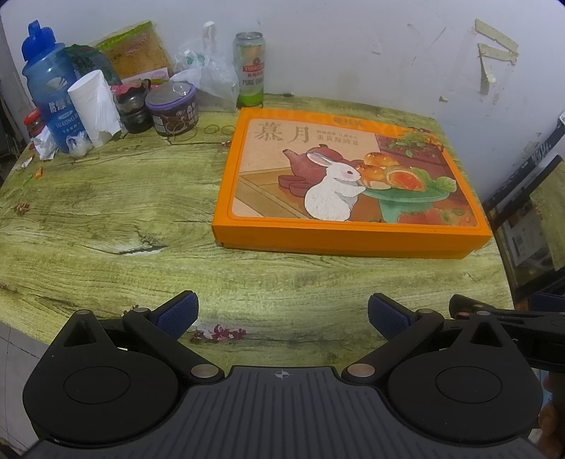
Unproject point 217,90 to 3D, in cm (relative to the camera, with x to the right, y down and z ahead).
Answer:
(-12.6, -27.1, 44.8)

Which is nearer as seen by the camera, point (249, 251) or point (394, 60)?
point (249, 251)

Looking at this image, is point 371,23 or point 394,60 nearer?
point 371,23

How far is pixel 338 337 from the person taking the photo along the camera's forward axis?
300mm

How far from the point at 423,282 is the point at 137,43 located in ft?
2.331

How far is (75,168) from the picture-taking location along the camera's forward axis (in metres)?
0.416

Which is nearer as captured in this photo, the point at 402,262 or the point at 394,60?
the point at 402,262

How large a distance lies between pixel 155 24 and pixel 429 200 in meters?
0.614

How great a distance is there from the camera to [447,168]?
377 mm

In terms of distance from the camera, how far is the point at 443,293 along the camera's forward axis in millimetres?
334

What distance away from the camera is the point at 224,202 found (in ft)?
1.025

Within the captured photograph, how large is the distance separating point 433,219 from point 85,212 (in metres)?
0.546

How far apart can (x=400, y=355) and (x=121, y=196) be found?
17.91 inches

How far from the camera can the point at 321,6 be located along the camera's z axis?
37.0cm

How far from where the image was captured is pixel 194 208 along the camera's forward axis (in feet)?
1.253

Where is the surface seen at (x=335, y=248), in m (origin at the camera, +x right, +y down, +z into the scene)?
(0.066, 0.021, 0.334)

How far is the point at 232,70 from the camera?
1.454 ft
